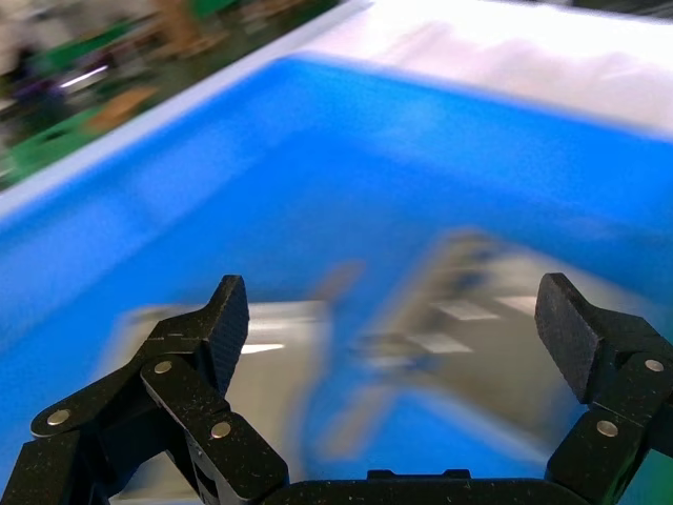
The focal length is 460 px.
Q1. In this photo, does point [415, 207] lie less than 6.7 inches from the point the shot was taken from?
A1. no

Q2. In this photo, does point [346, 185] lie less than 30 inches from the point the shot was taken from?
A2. yes

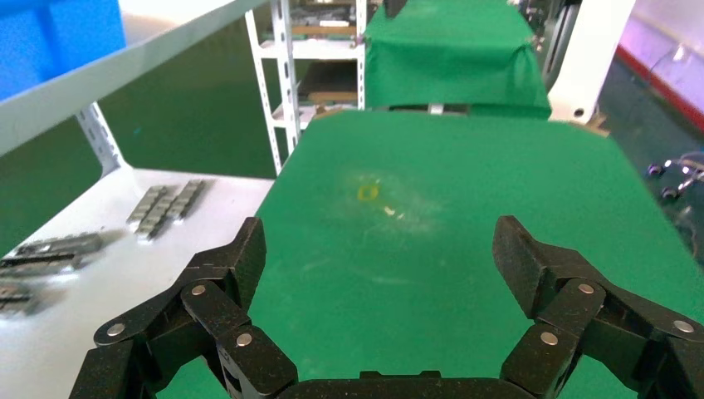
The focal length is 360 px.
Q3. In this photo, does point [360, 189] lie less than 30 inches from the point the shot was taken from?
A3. yes

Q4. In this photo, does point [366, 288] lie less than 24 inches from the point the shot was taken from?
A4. yes

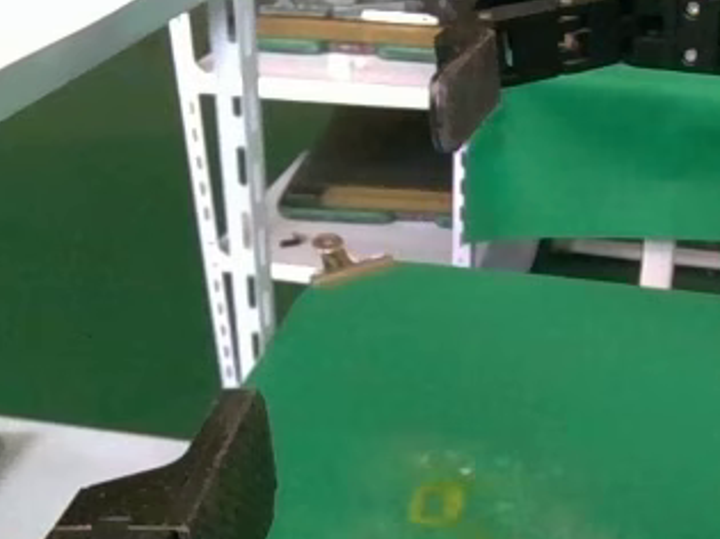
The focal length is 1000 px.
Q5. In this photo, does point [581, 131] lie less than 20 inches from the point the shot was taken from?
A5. no

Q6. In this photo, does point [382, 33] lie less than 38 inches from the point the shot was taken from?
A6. no

